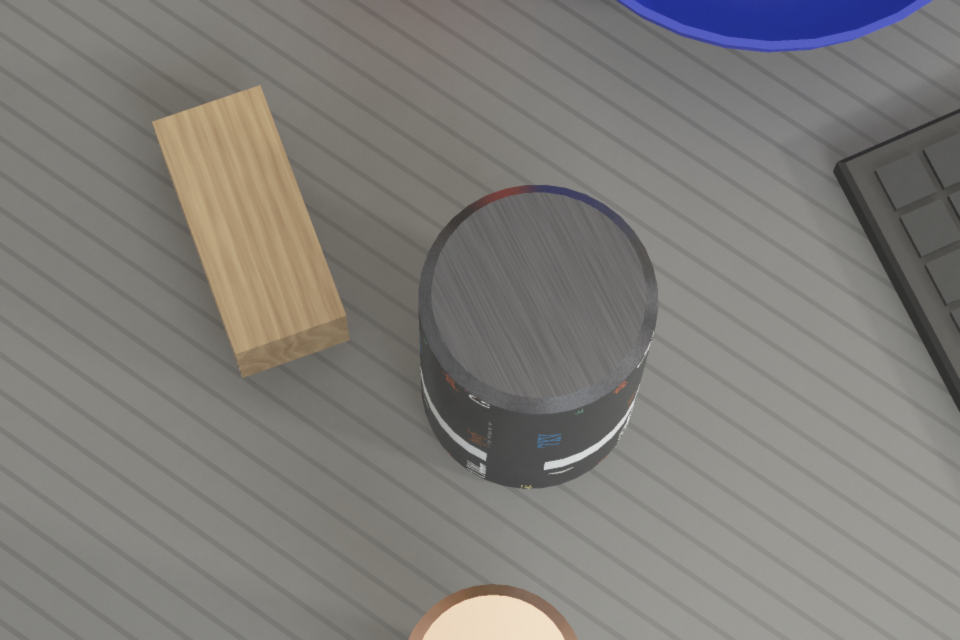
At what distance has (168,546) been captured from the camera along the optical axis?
87.2cm

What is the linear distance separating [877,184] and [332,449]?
0.21 metres

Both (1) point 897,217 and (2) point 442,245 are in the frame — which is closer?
(2) point 442,245

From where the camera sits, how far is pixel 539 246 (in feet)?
2.59

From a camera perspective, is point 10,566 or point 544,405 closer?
point 544,405

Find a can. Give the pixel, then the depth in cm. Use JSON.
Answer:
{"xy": [534, 334], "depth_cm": 78.0}

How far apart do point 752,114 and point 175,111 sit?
0.21 metres

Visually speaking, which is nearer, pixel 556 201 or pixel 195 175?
pixel 556 201

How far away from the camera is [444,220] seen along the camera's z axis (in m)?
0.91

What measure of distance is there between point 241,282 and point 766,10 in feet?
0.70

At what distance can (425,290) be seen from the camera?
78.6cm

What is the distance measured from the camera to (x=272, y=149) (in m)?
0.88

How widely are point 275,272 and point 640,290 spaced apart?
0.478 feet

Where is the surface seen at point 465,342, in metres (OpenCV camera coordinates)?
(-0.004, 0.007, 0.779)

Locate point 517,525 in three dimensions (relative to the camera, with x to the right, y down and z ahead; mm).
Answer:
(13, 70, 875)

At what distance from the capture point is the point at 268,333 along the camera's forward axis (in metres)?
0.86

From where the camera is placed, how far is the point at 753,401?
2.917 feet

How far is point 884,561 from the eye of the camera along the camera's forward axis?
87.3 centimetres
